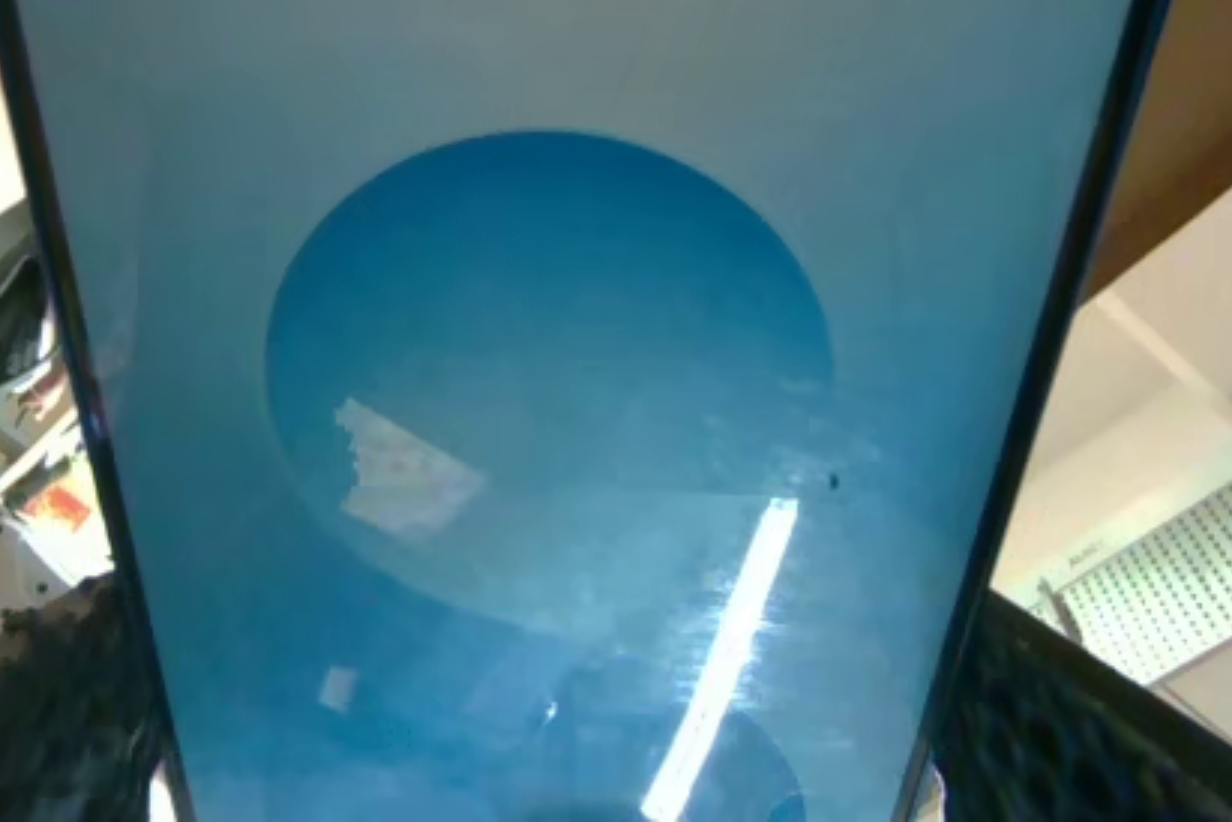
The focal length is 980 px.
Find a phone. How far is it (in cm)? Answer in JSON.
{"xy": [574, 61], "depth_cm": 6.8}
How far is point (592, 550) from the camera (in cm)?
8.7
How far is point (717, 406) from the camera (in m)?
0.080
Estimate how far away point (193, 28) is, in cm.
6.8
